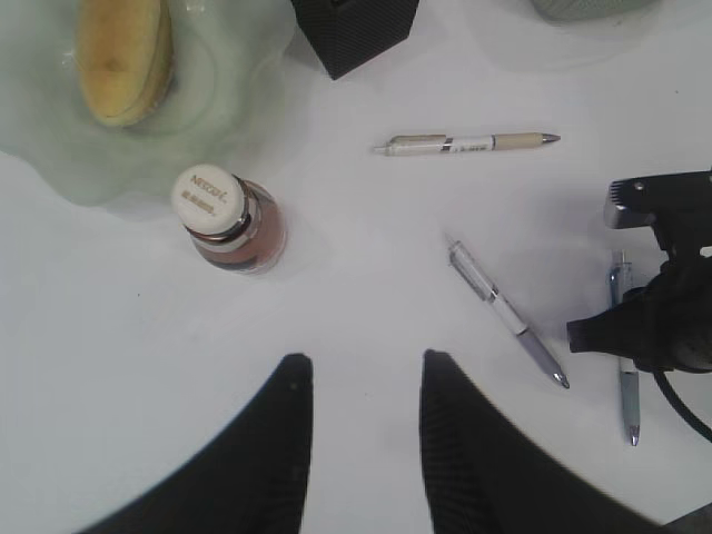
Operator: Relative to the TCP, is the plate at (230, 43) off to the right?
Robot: No.
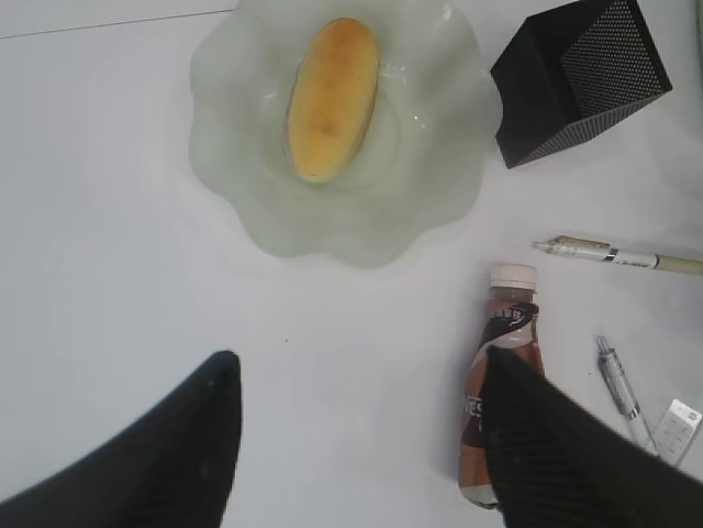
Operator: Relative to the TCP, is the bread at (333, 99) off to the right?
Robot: No.
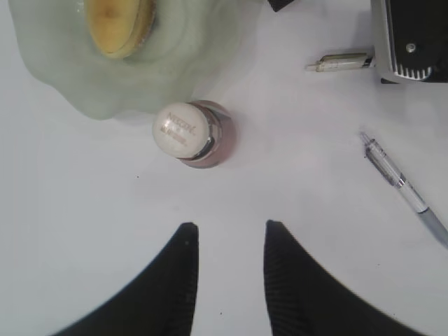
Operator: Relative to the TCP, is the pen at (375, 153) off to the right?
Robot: Yes.
